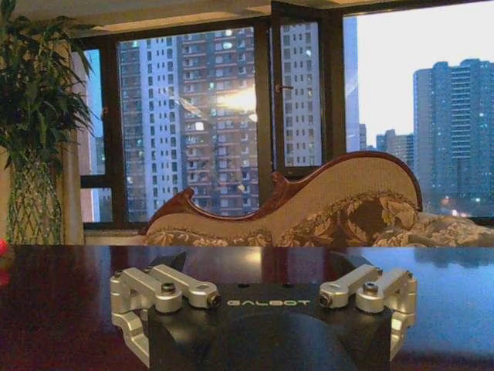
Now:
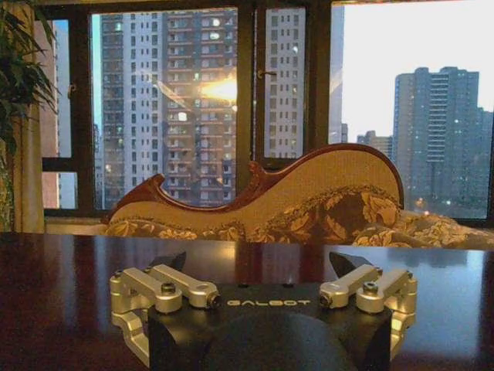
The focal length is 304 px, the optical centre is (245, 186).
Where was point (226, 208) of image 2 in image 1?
[252, 216]
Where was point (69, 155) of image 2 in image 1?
[102, 172]
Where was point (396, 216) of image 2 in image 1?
[414, 218]
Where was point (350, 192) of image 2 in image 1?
[369, 198]
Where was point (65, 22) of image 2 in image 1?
[97, 51]
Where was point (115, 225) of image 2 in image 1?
[153, 236]
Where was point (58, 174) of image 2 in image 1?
[93, 189]
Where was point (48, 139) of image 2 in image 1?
[83, 158]
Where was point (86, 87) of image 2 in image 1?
[115, 108]
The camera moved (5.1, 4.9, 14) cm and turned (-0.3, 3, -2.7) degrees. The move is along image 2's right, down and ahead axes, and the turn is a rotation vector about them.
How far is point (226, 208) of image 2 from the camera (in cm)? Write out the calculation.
Match in image 1: (252, 216)
Lens distortion: small
With the camera's turn undone = (252, 216) rotated by (0.3, -3, 2.7) degrees = (235, 214)
Shift in x = 235 − 226 = 9 px, too small to triangulate
Depth by eye ≈ 164.9 cm
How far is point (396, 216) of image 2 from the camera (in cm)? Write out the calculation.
Match in image 1: (414, 218)
Lens distortion: small
With the camera's turn undone = (414, 218) rotated by (0.3, -3, 2.7) degrees = (392, 223)
Shift in y = 223 − 216 = 7 px, too small to triangulate
Depth by eye ≈ 130.1 cm
